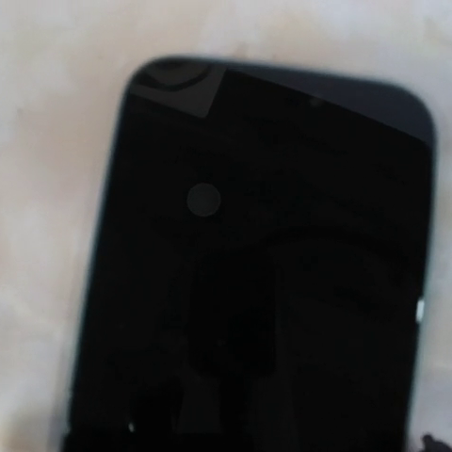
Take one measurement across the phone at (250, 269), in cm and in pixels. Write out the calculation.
Actual size ~ 7.4 cm
Edge pixels: (95, 249), (423, 292)
Size in the image = sqrt((423 - 95)**2 + (292 - 249)**2) = 331 px
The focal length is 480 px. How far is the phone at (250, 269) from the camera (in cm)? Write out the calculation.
Depth = focal length * actual size / size in the image = 480 * 7.4 / 331 = 10.7 cm
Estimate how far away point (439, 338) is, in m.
0.101
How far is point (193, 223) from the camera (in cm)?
10.5
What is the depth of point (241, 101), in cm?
11.1
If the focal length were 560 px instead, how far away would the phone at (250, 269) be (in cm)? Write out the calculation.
Depth = focal length * actual size / size in the image = 560 * 7.4 / 331 = 12.5 cm
